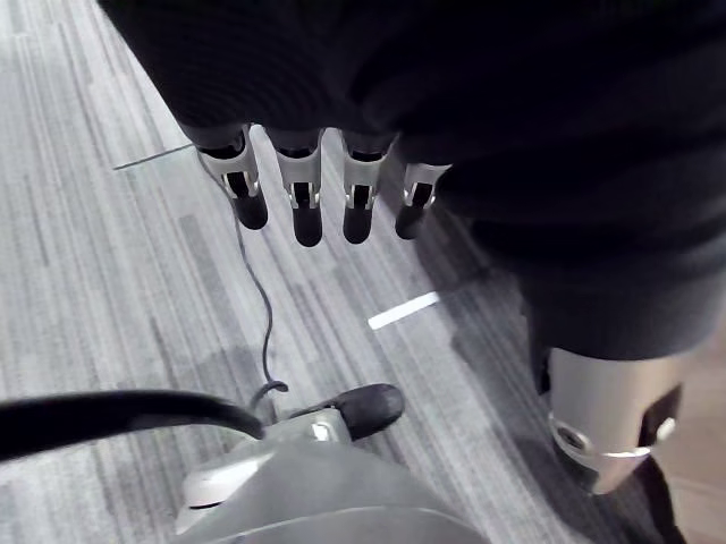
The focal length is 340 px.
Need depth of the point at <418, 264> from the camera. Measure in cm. 62.5 cm
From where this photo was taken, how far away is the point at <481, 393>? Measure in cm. 55.4 cm
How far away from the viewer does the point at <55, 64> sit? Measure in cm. 71.6 cm
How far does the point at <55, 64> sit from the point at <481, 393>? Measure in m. 1.079 m
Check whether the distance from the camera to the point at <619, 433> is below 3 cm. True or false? false
